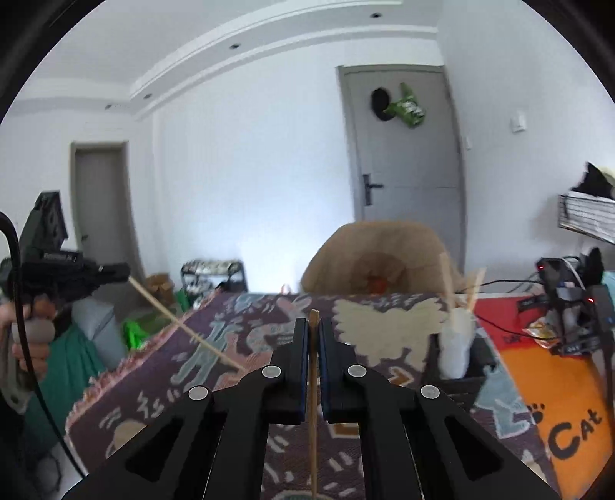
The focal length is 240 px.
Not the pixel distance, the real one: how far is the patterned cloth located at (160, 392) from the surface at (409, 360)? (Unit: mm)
419 mm.
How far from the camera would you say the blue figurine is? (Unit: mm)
Blue figurine not visible.
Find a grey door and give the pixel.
(407, 145)
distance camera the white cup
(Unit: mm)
155 mm.
